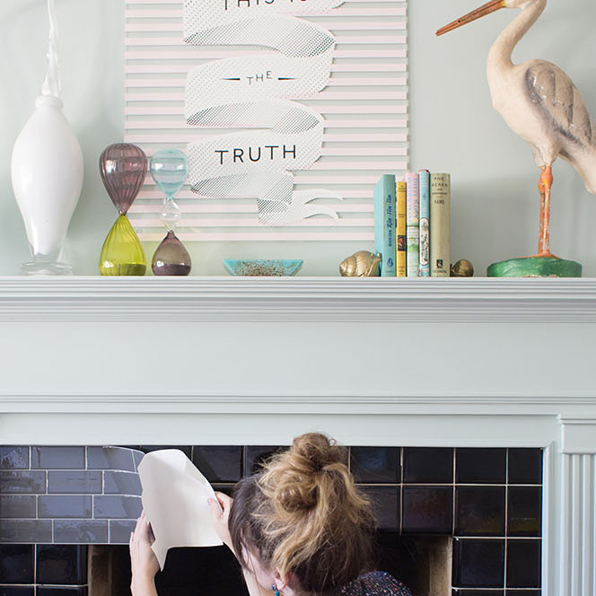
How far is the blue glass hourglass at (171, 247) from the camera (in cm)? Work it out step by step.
Edge pixels: (169, 149), (171, 276)
Physical size ≈ 27.3 cm
Size in the image = √((171 - 169)² + (276 - 149)²) = 127 px
Focal length ≈ 910 px
Distance = focal length · physical size / size in the image = 910 · 27.3 / 127 = 195.6 cm
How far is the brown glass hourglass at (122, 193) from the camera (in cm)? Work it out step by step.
Edge pixels: (123, 142), (122, 276)
Physical size ≈ 28.7 cm
Size in the image = √((123 - 122)² + (276 - 142)²) = 134 px
Distance = focal length · physical size / size in the image = 910 · 28.7 / 134 = 194.9 cm
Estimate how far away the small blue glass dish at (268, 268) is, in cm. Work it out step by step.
Edge pixels: (223, 266), (302, 266)
Physical size ≈ 16.6 cm
Size in the image = 302 - 223 = 79 px
Distance = focal length · physical size / size in the image = 910 · 16.6 / 79 = 191.2 cm
